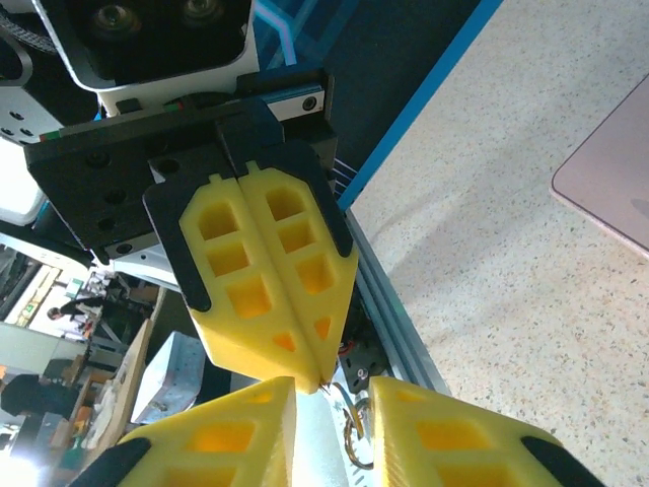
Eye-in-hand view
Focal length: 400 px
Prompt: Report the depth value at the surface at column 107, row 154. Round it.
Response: About 11 centimetres

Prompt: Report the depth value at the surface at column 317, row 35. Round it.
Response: About 66 centimetres

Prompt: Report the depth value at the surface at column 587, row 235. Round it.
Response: About 35 centimetres

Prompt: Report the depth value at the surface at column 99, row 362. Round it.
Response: About 409 centimetres

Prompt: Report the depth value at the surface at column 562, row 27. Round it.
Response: About 48 centimetres

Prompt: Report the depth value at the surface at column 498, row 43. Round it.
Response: About 57 centimetres

